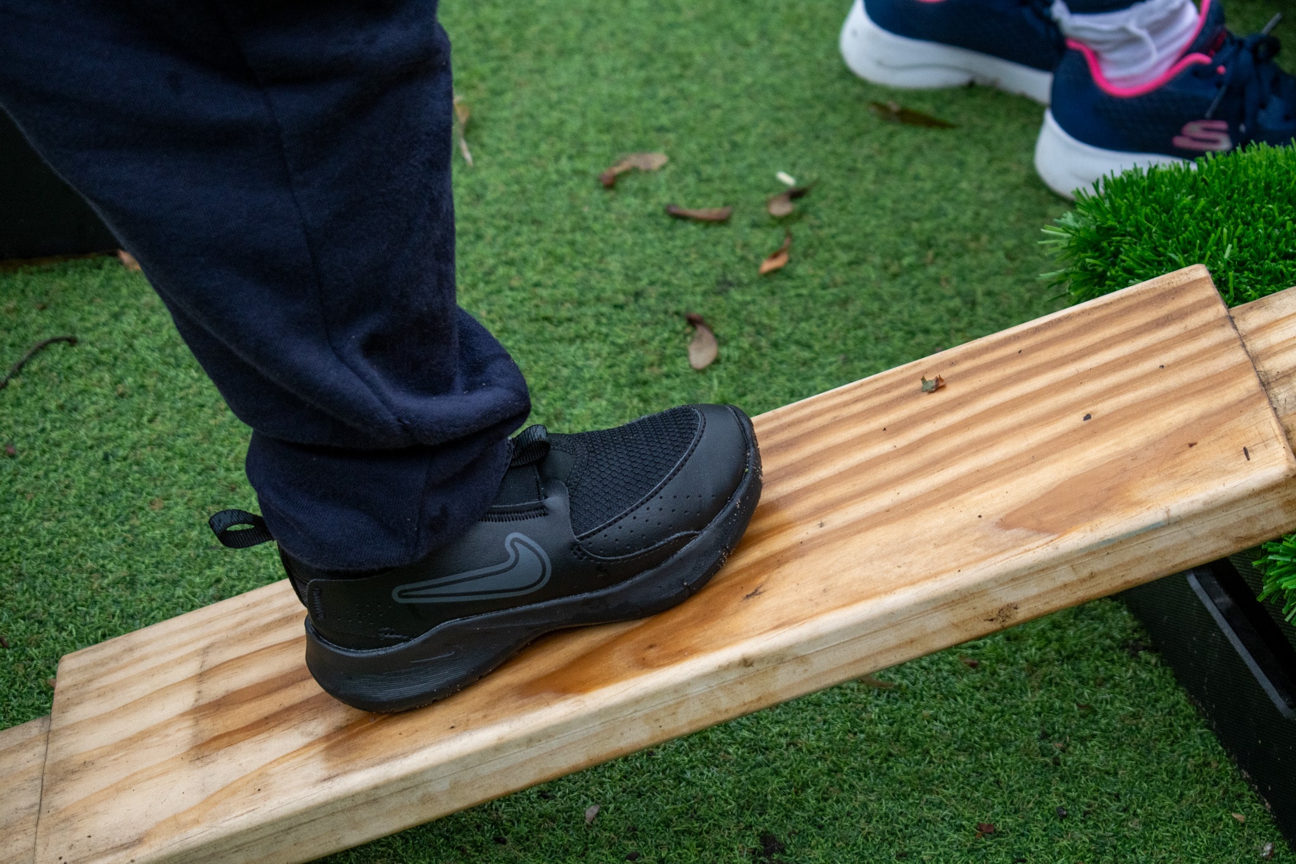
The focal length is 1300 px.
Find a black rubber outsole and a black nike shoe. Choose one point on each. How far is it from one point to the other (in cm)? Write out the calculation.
Black rubber outsole: at (524, 623), depth ≈ 53.8 cm
Black nike shoe: at (535, 557), depth ≈ 52.5 cm
Offset across the image ≈ 2.9 cm
Depth offset = 53.8 − 52.5 = 1.3 cm
Distance = √(offset across the image² + depth offset²) = √(2.9² + 1.3²) = 3.2 cm
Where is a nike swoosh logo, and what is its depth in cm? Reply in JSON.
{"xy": [485, 579], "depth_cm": 52.4}
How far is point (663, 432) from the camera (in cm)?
55.9
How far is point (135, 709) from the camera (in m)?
0.598
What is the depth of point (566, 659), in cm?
54.8
